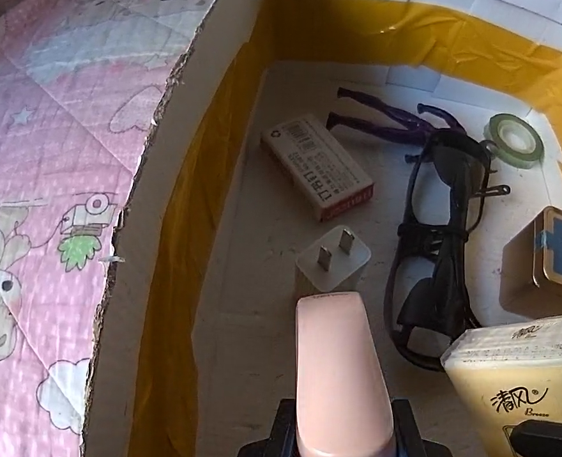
distance from camera to the pink stapler located at (341, 384)? (in inches)
3.5
distance from camera to the white cardboard box located at (194, 96)? (in inches)
5.1
distance from camera to the spot at pixel (179, 240)? (in inches)
5.0
distance from camera to the staple box located at (318, 167)? (in inches)
9.0
distance from camera to the square tin located at (558, 269)? (in inches)
6.3
distance from camera to the green tape roll located at (515, 135)? (in inches)
10.1
